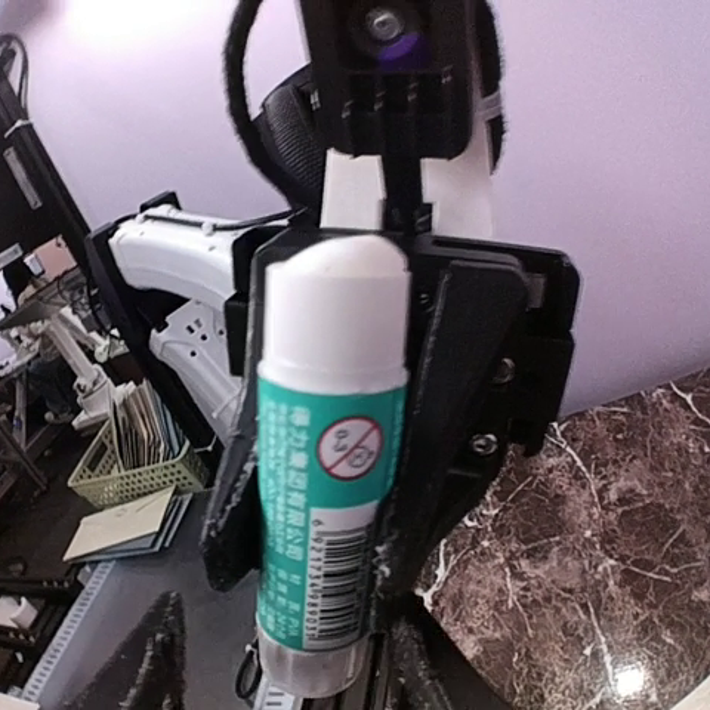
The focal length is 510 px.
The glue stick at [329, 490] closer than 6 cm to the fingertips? yep
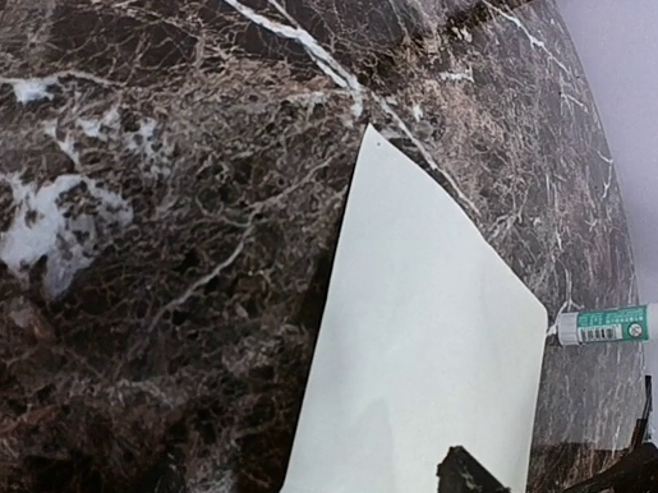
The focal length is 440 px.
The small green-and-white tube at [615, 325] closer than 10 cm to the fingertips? nope
